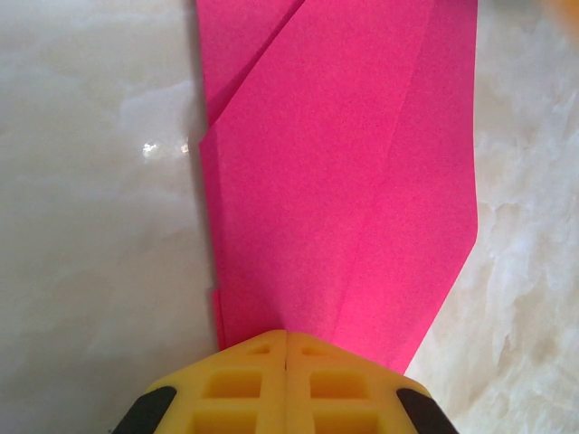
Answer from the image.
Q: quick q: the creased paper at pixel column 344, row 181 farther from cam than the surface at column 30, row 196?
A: Yes.
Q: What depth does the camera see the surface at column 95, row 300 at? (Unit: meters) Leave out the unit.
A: 0.070
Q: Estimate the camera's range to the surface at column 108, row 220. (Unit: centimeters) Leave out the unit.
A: 6.8
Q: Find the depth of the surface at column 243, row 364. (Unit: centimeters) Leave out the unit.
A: 7.2
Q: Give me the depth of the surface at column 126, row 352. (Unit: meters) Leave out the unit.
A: 0.074
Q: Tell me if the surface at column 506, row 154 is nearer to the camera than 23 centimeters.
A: Yes.
